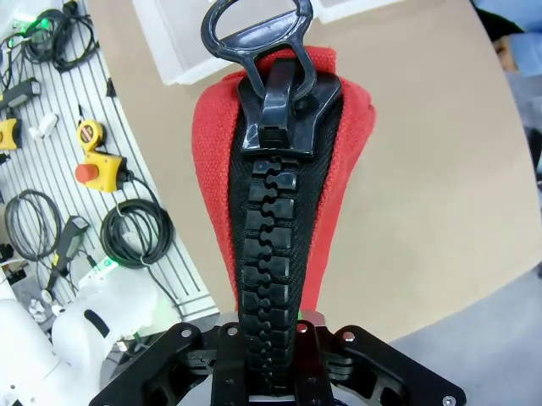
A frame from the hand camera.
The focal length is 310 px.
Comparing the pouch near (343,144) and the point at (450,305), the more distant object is the point at (450,305).
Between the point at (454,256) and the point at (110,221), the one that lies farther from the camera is the point at (110,221).
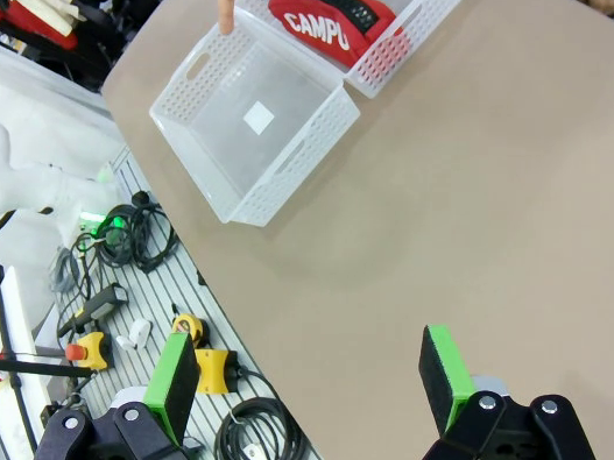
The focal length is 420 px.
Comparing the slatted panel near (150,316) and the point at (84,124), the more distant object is the point at (84,124).
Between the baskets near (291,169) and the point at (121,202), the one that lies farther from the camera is the point at (121,202).
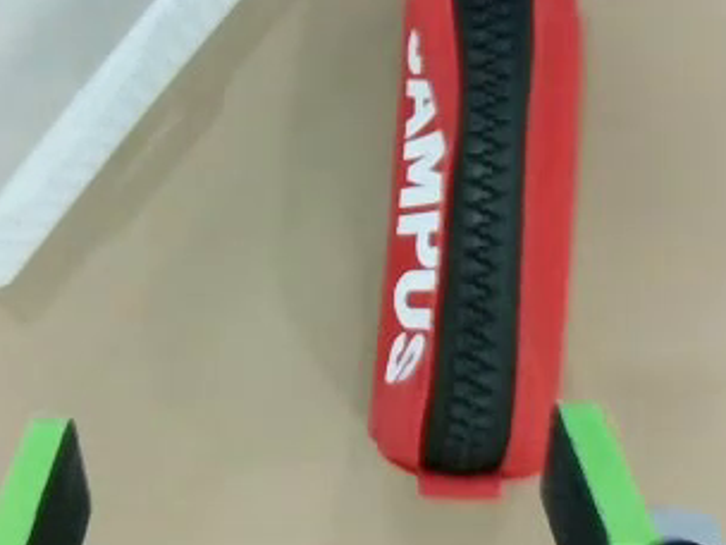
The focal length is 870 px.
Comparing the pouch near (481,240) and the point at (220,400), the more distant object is the point at (220,400).
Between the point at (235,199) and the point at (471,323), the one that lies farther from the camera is the point at (235,199).
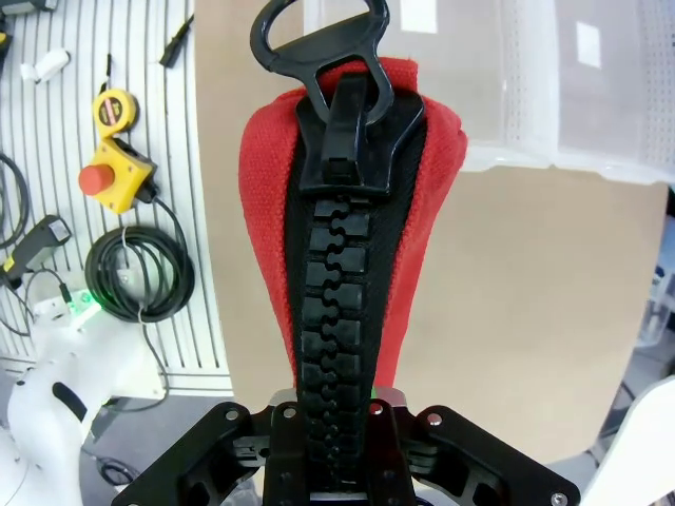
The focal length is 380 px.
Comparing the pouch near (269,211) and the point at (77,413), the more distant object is the point at (77,413).
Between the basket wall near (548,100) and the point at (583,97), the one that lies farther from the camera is the point at (583,97).
